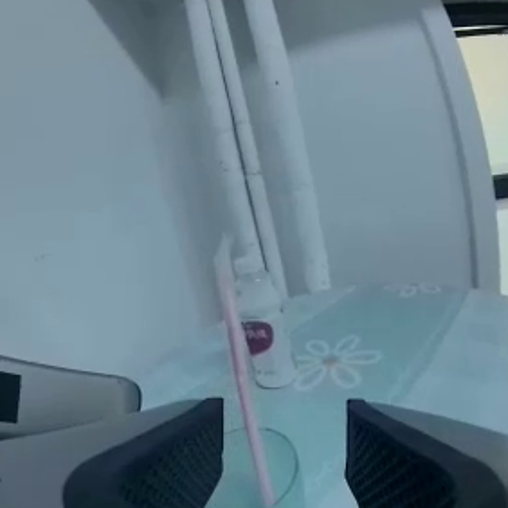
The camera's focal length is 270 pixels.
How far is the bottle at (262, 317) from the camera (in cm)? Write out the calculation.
Physical size ≈ 18.6 cm
Opposite edges: (249, 259), (278, 386)
Apparent size = sqrt((278 - 249)^2 + (386 - 259)^2) = 130 px
Depth = focal length * physical size / apparent size = 270 * 18.6 / 130 = 38.6 cm
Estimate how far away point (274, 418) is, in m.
0.32
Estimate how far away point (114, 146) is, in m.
0.70
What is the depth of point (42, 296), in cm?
46.5
